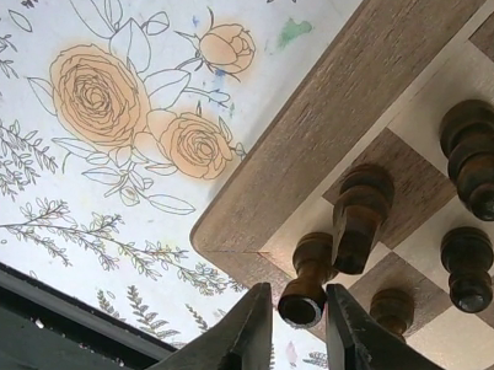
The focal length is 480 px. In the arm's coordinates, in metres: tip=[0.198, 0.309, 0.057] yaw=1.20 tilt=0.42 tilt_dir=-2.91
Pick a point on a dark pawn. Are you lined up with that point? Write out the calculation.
Dark pawn: pixel (481, 165)
Where the gripper would land: (295, 297)
Offset right in the image: about 0.044 m
Offset up in the image: about 0.052 m
Image right, in the arm's axes = (cos(yaw), sin(yaw)) = (cos(1.20), sin(1.20)) = (0.362, 0.932)
Image up, in the arm's axes = (-sin(yaw), cos(yaw)) = (-0.932, 0.362)
Move = offset right * image right + offset up * image up = 0.044 * (0.362, 0.932) + 0.052 * (-0.932, 0.362) = (-0.033, 0.060) m
New position = tip + move = (0.198, 0.309) + (-0.033, 0.060) = (0.165, 0.369) m
Length of the move = sqrt((-0.033)^2 + 0.060^2) = 0.068 m
Lined up (within 0.02 m)? 0.068 >= 0.02, so no
